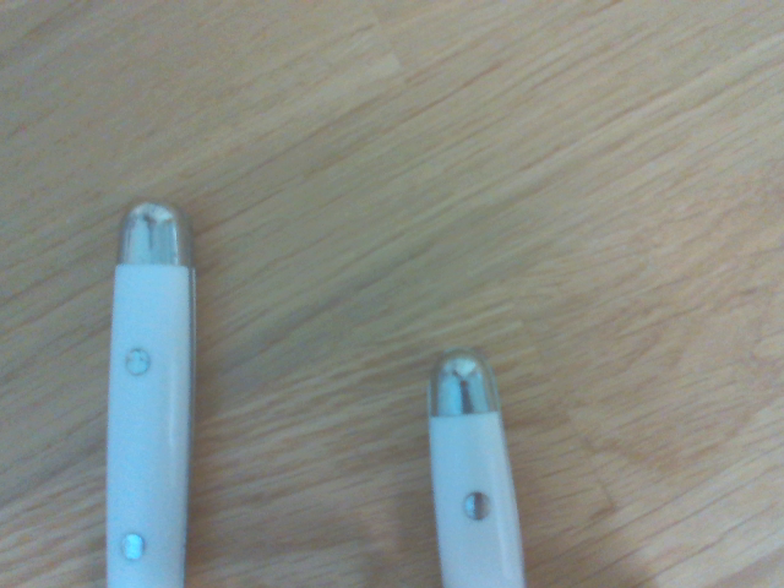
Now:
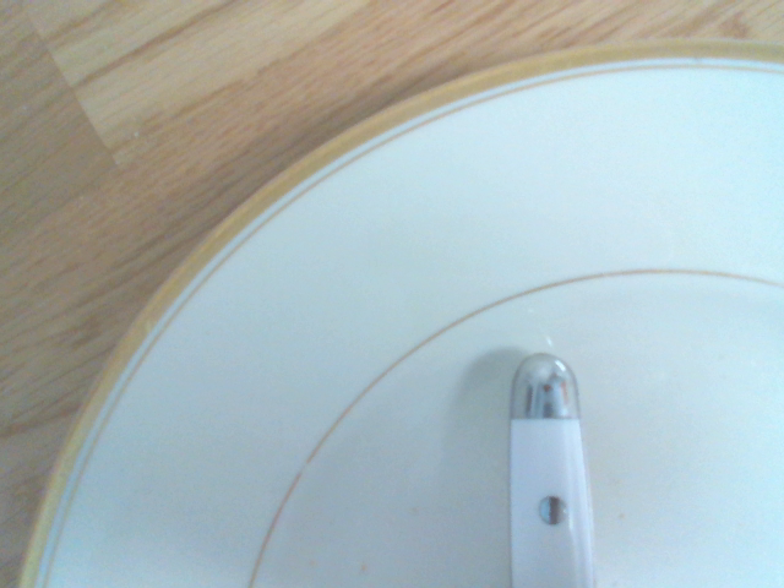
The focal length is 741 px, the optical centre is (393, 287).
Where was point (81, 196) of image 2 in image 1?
out of view
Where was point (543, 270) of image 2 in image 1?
out of view
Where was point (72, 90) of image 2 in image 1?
out of view
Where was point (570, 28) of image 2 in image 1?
out of view
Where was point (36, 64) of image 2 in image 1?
out of view
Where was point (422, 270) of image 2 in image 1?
out of view
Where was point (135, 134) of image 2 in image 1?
out of view
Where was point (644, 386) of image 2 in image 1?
out of view
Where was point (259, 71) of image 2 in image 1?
out of view
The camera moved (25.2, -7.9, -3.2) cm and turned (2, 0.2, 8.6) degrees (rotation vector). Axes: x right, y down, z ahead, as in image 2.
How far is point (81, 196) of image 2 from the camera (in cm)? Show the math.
Same point in image 1: out of view, so can't triangulate
Depth by eye ≈ 17.1 cm
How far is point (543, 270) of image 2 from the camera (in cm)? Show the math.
Same point in image 1: out of view, so can't triangulate
Depth by eye ≈ 13.9 cm
